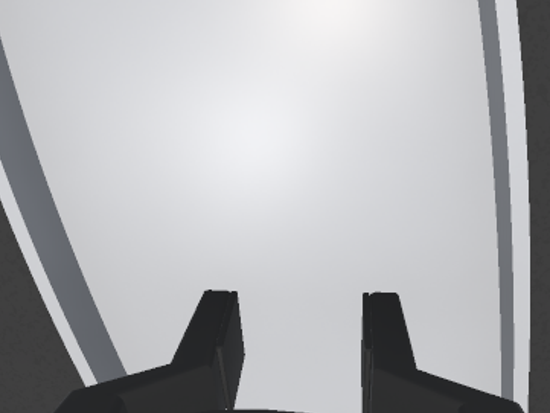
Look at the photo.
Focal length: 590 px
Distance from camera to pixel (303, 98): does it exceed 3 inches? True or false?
true
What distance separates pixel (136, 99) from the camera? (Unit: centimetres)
12.0 centimetres
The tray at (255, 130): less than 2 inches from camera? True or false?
false
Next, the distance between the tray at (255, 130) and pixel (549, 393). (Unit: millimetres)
107 millimetres
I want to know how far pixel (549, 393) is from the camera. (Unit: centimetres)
14.5 centimetres
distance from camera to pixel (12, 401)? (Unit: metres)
0.166 metres
